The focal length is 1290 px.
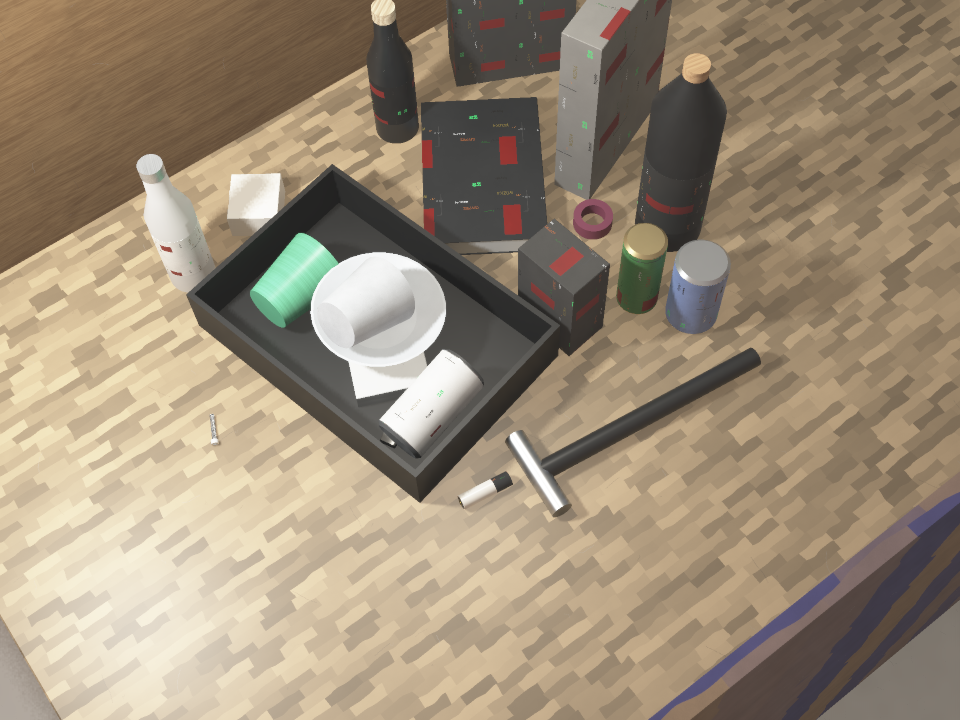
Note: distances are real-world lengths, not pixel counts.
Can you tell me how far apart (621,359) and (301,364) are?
15.76 inches

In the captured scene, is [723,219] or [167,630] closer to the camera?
[167,630]

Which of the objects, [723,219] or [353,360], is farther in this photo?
[723,219]

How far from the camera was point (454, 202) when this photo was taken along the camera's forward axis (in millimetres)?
1698

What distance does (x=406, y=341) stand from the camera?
1573mm

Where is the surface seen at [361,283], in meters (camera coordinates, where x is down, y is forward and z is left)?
(-0.089, 1.509, 0.139)

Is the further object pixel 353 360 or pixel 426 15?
pixel 426 15

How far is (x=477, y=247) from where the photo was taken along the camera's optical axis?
168.3cm

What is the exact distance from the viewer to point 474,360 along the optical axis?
1.61m

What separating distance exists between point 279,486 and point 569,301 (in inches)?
16.10

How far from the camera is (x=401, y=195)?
1742 mm

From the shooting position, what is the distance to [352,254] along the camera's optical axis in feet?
5.56

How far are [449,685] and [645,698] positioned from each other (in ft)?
0.70

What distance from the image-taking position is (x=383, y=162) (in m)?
1.77

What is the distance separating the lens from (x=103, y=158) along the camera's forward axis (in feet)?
6.33

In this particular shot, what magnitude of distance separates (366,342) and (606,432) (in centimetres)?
31.0

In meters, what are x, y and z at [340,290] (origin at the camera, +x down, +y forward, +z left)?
(-0.081, 1.508, 0.163)
